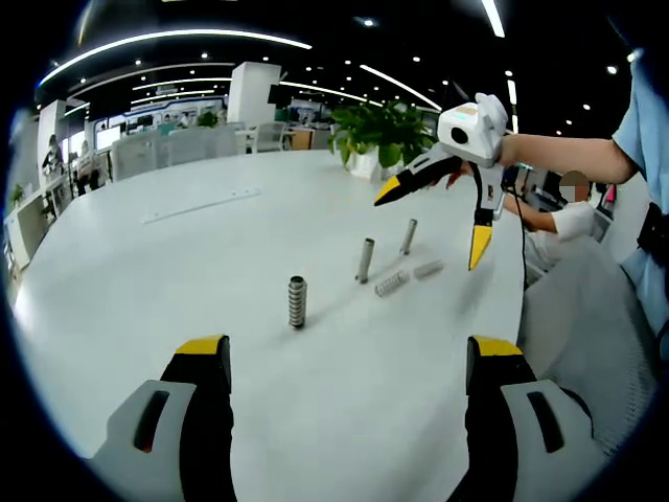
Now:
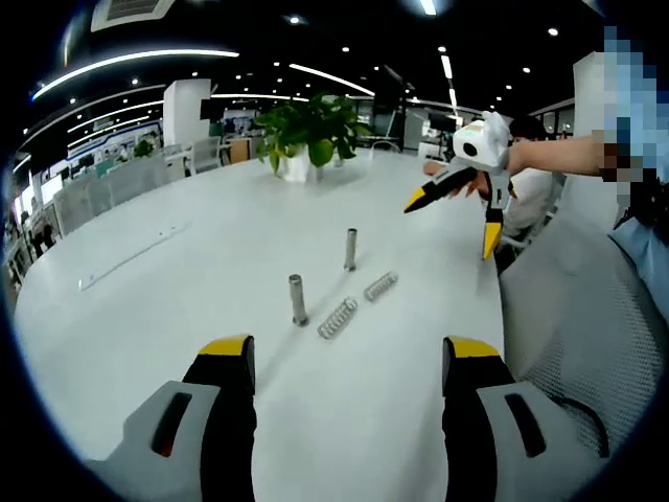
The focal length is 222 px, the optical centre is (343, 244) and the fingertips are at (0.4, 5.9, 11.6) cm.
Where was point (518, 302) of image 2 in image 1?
[535, 313]
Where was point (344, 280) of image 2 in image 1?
[400, 259]
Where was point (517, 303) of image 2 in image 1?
[534, 314]
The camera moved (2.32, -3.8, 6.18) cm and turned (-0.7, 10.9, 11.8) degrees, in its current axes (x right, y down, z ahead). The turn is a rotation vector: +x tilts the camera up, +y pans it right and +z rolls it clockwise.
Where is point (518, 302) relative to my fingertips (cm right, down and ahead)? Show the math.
Match in image 1: (535, 313)
Lens distortion: too large to triangulate
Depth by eye: about 21.7 cm
Right of the camera: about 23.1 cm
Down from the camera: about 7.7 cm
From the fingertips = (right, down, depth) - fingertips = (23.1, 7.7, 21.7) - (0.4, 5.9, 11.6) = (22.7, 1.8, 10.1) cm
Is that point where the fingertips would close? no
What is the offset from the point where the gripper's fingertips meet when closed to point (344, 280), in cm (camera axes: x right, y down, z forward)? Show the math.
Match in image 1: (400, 259)
Lens distortion: small
Without the rotation = (400, 259) rotated by (0.7, -10.9, -11.8) degrees = (358, 249)
Parallax in y = 249 - 280 = -31 px
Pixels from centre = 249 - 244 = 5 px
Depth = (focal length * move down - pixels from centre * move ahead) / parallax = (222 * (-3.8) - 5 * 6.18) / (-31) = (-843.6 - 30.9) / (-31) = -874.5 / (-31) = 28.2 cm
Right of the camera = (x - centre x) * depth / focal length = (344 - 343) * 28.2 / 222 = 0.1 cm
Down from the camera = (y - centre y) * depth / focal length = (280 - 244) * 28.2 / 222 = 4.6 cm
From the fingertips = (right, down, depth) - fingertips = (0.1, 4.6, 28.2) - (0.4, 5.9, 11.6) = (-0.3, -1.3, 16.6) cm
Is that point where the fingertips would close? no
